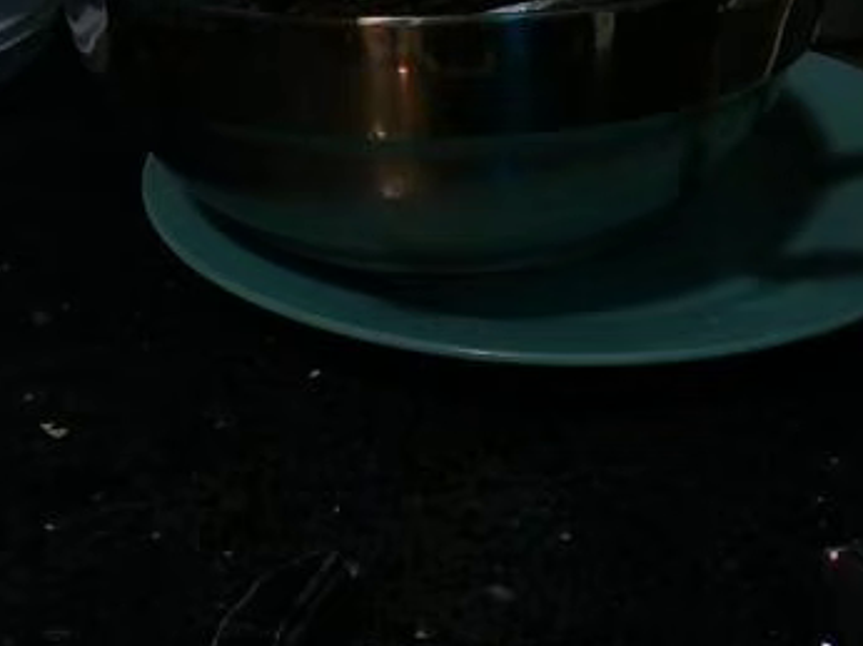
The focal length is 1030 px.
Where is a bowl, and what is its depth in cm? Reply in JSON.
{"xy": [505, 138], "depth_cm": 18.1}
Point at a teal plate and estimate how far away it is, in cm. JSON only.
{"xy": [844, 208], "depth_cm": 25.4}
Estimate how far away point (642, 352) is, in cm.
19.0
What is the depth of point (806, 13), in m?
0.20
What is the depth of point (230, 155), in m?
0.19
